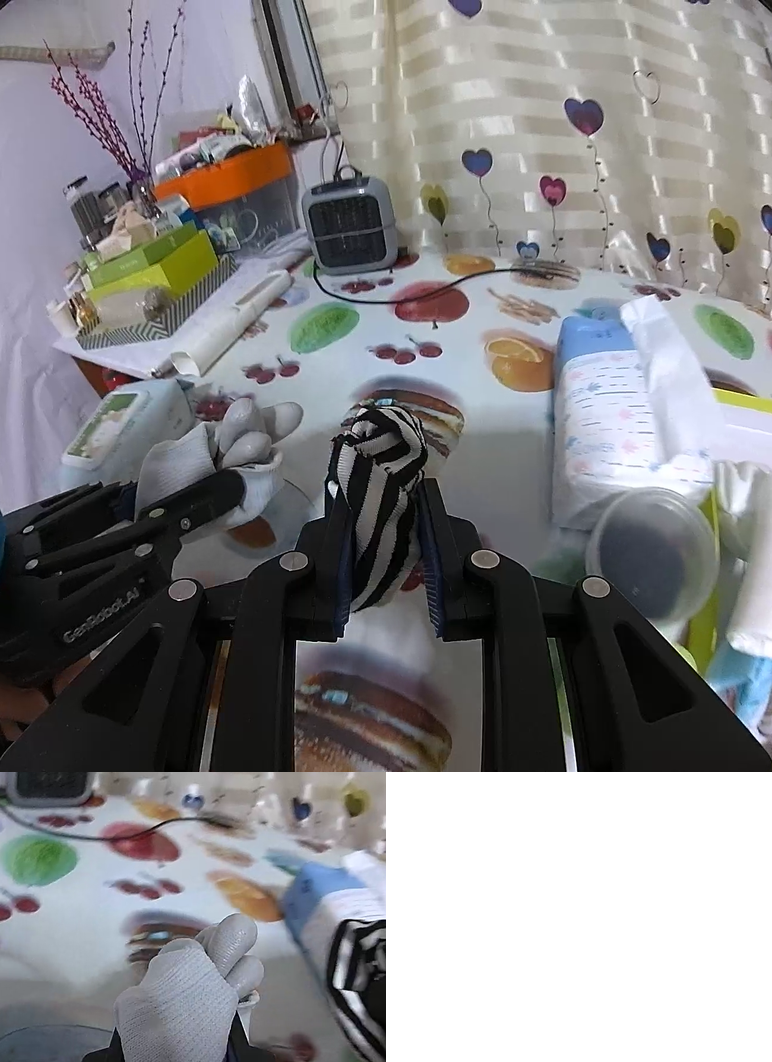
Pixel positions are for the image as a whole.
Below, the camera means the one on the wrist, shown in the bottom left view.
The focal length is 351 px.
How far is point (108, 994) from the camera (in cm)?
23.0
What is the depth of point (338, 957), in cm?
13.9
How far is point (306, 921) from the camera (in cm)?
30.6
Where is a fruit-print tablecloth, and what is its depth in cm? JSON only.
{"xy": [63, 908], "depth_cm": 28.3}
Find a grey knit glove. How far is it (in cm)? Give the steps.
Location: (188, 976)
Edge pixels: (113, 1018), (225, 1053)
Apparent span = √((225 − 113)² + (1053 − 1018)²) = 117 px
True span ≈ 3.3 cm
Distance = focal length × true span ÷ apparent span = 351 × 3.3 ÷ 117 = 9.9 cm
